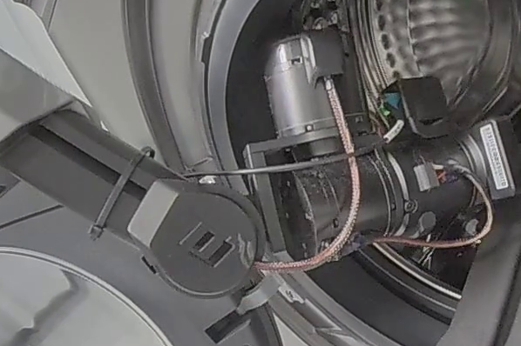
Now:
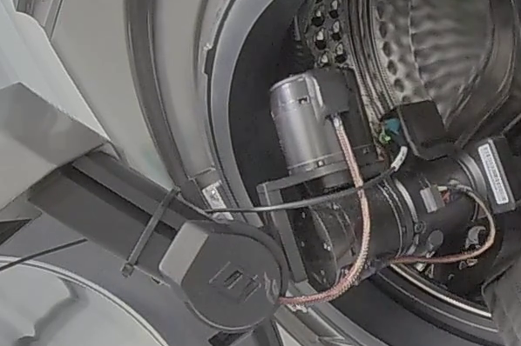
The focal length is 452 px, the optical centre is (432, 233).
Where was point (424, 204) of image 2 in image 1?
[417, 182]
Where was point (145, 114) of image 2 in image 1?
[142, 105]
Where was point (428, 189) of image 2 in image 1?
[422, 167]
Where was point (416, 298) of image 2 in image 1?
[411, 288]
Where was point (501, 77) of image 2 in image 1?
[499, 70]
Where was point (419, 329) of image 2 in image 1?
[414, 318]
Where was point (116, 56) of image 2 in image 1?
[113, 46]
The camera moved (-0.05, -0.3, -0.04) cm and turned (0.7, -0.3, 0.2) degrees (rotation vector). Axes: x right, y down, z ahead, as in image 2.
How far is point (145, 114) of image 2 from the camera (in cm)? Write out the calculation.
Same point in image 1: (142, 105)
Lens distortion: too large to triangulate
Estimated depth ≈ 29.1 cm
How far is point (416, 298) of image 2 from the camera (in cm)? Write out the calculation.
Same point in image 1: (411, 288)
Lens distortion: small
With the camera's turn undone = (411, 288) rotated by (-0.7, 0.3, -0.2) degrees = (414, 294)
Shift in y = 294 − 298 = -4 px, too small to triangulate
Estimated depth ≈ 39.1 cm
